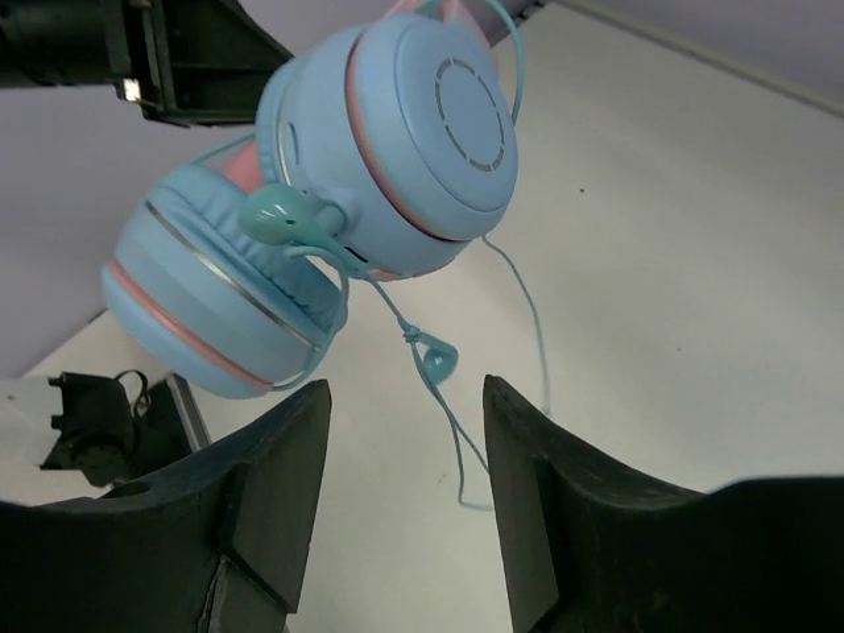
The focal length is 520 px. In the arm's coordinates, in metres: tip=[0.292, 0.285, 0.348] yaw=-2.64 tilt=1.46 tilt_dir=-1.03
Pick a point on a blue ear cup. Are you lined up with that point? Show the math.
Blue ear cup: pixel (235, 315)
Where the gripper would land if lowered vertically: (552, 556)
Gap right in the image ≈ -0.044 m
Gap up in the image ≈ 0.020 m
Image right, in the arm's axes = (cos(yaw), sin(yaw)) = (cos(-2.64), sin(-2.64)) = (-0.877, -0.481)
Image up, in the arm's axes = (-sin(yaw), cos(yaw)) = (0.481, -0.877)
Move = gap right × image right + gap up × image up = -0.044 × (-0.877, -0.481) + 0.020 × (0.481, -0.877) = (0.048, 0.004) m
Goal = tip + move = (0.292, 0.285) + (0.048, 0.004) = (0.340, 0.289) m
Distance to move = √(0.048² + 0.004²) = 0.048 m
Lined up (within 0.02 m)? 0.048 ≥ 0.02, so no
